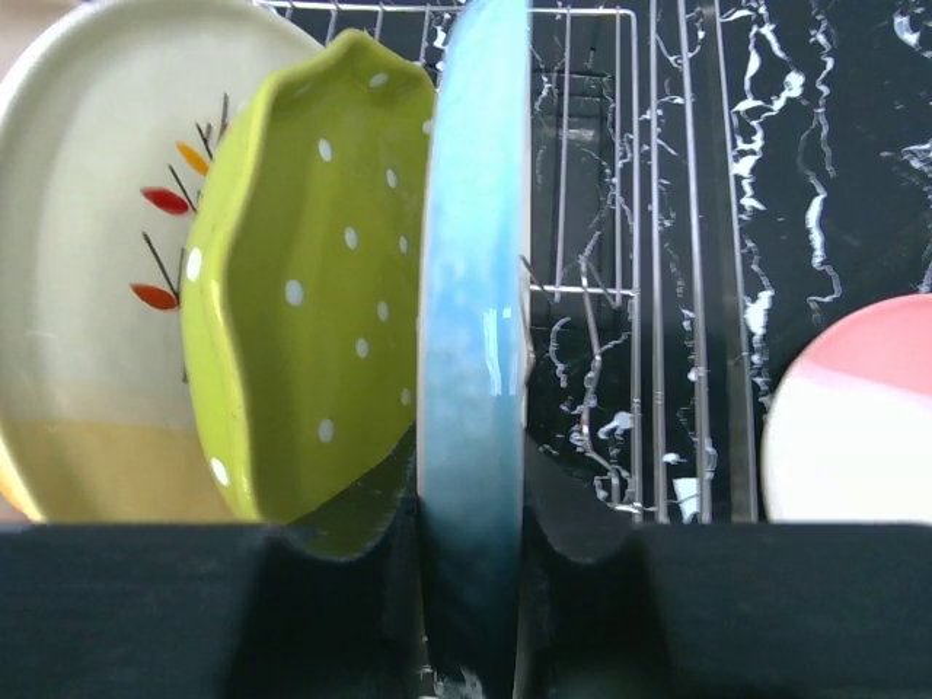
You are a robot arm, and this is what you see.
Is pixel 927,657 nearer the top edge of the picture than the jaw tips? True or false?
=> false
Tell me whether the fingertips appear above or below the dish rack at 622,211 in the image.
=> below
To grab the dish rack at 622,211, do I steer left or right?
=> right
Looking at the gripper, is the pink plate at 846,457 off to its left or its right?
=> right
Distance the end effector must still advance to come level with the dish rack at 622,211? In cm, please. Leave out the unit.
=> 20.1
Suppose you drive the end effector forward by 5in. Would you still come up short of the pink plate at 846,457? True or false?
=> false
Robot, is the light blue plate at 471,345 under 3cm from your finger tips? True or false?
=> false
